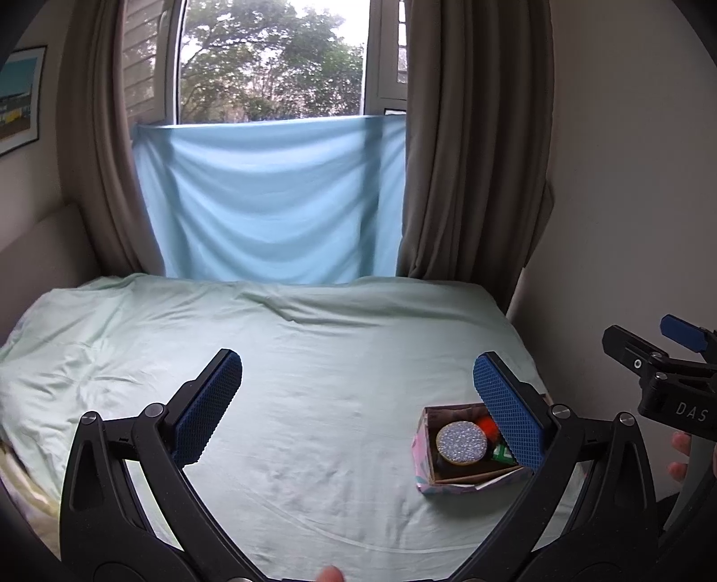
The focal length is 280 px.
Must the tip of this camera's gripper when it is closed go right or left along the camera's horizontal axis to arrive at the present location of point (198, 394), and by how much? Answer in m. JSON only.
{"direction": "left", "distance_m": 0.054}

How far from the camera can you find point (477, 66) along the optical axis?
0.614 meters

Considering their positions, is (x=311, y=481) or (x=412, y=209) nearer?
(x=311, y=481)

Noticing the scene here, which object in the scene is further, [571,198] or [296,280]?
[296,280]

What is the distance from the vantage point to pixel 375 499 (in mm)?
431

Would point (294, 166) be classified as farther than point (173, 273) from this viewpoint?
No

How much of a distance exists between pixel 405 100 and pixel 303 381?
1.022 m

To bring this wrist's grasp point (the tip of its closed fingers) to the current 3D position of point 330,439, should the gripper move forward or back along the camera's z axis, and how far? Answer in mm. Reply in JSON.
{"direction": "forward", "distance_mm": 426}

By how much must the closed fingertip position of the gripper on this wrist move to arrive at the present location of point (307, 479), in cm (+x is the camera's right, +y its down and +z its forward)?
(-10.6, 38.7, 33.3)

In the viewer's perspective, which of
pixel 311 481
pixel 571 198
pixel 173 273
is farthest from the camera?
pixel 173 273

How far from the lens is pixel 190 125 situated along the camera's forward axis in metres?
0.865

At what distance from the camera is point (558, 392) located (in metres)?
0.701

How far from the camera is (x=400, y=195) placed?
1032 millimetres

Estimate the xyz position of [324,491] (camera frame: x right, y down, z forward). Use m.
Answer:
(-0.069, 0.437, 0.443)

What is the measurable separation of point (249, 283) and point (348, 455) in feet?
2.557

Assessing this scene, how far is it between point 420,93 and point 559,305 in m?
0.825

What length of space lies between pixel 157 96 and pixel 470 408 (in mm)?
1625

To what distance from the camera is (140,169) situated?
0.901 metres

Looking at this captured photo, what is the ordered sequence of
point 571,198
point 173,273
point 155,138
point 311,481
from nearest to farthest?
point 311,481
point 571,198
point 155,138
point 173,273

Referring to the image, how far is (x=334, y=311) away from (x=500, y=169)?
30.33 inches

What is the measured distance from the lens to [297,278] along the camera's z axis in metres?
1.227

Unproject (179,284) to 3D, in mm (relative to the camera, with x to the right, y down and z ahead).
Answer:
(-784, 21, 1028)

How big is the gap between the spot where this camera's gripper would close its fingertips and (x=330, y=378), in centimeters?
63.1

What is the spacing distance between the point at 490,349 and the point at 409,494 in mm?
540

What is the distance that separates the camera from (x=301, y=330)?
86.4 centimetres

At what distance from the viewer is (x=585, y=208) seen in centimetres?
61.4

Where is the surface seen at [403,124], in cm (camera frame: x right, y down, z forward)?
(17.1, -58.1, 90.4)
